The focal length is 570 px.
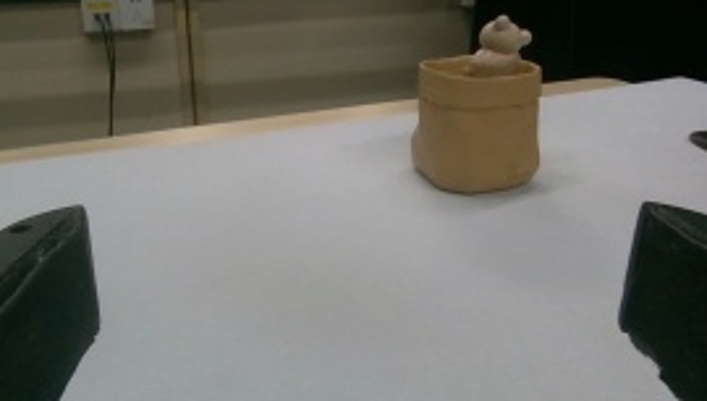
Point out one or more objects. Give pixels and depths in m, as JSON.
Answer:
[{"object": "pot", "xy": [475, 121], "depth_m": 0.362}]

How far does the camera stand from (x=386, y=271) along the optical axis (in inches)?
11.67

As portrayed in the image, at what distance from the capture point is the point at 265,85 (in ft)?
5.262

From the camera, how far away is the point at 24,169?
1.274 feet

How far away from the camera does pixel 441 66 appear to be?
39.6cm

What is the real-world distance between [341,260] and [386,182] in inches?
4.15

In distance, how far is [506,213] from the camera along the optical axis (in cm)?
36.2

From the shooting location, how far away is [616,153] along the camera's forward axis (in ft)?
1.515

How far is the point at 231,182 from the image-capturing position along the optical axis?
0.383m

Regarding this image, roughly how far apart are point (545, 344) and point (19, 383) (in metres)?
0.224

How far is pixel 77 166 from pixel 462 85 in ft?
0.898

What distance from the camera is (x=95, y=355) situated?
0.227 m

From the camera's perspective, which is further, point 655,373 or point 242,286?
point 242,286

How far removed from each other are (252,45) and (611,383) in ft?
4.754

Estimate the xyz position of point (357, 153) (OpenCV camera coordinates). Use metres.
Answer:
(0.002, -0.036, 0.441)

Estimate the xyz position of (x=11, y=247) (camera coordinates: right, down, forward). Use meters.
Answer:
(-0.048, 0.007, 0.075)

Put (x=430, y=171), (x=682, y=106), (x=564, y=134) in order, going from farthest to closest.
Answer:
(x=682, y=106), (x=564, y=134), (x=430, y=171)

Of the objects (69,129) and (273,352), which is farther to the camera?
(69,129)
